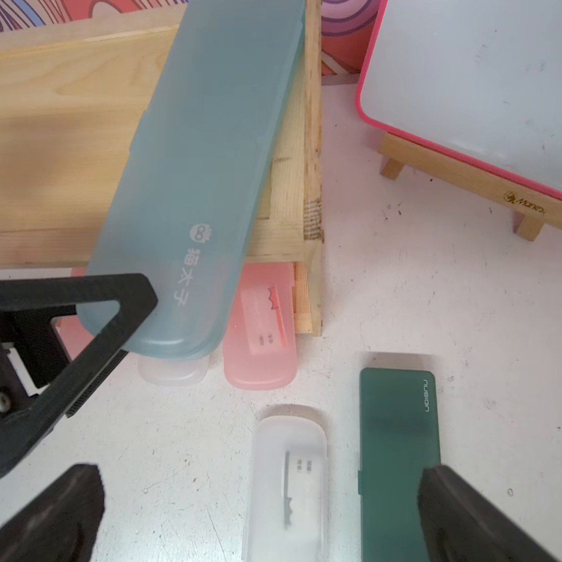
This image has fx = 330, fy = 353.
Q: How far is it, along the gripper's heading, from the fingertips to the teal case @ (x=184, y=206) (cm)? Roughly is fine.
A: About 10 centimetres.
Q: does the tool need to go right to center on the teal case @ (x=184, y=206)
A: No.
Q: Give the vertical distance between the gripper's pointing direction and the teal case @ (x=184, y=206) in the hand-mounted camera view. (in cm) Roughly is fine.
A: That's 5 centimetres up, gripper frame.
